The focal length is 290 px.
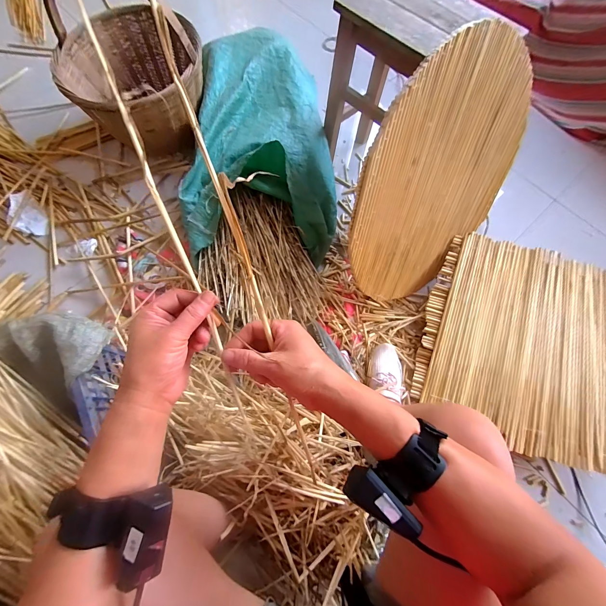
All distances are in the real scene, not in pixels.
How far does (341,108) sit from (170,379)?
0.882 metres

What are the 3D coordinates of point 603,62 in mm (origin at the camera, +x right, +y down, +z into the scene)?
(1125, -901, 1071)

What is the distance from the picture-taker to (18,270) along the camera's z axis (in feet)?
2.739

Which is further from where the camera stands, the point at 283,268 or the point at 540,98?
the point at 540,98

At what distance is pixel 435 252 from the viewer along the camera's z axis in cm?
81.8

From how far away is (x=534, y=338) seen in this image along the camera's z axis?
77.2 cm

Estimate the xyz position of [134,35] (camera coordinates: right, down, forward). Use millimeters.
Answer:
(-565, -899, 960)

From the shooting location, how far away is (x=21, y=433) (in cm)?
48.9

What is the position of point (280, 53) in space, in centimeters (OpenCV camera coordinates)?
(-7.3, -80.8, 92.6)

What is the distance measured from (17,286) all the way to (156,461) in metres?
0.893

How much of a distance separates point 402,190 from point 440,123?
12.9 cm

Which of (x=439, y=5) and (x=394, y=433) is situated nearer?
(x=394, y=433)

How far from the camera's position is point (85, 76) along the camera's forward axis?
903mm

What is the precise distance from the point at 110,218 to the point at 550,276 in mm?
1303

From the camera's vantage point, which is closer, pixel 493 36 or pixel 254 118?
pixel 493 36

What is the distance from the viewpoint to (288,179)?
0.760 metres

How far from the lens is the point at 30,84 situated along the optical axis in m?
1.092

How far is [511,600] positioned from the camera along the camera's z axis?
0.233 m

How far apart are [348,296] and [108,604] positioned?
0.739 metres

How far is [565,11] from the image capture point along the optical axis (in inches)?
42.70

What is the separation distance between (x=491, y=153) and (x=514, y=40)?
217 mm

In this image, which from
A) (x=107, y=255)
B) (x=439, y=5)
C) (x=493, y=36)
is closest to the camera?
(x=493, y=36)

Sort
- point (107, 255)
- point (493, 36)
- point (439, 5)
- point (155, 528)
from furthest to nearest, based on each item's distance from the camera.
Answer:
point (107, 255) → point (439, 5) → point (493, 36) → point (155, 528)
